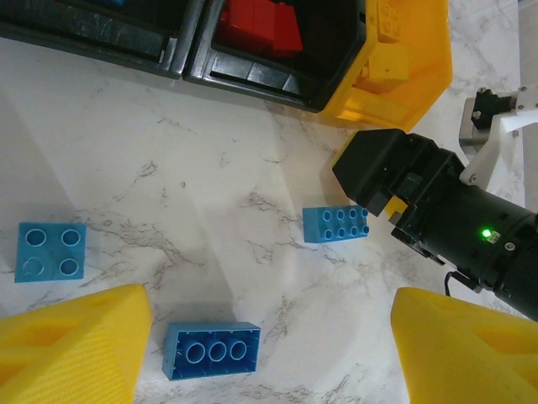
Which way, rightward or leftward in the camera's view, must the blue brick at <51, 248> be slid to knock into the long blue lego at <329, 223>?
Rightward
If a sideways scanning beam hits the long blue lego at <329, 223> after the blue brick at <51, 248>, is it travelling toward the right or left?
Right
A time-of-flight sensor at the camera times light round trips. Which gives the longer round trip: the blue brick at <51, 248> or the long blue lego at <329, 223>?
The long blue lego
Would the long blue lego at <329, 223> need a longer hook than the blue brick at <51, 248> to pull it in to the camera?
Yes
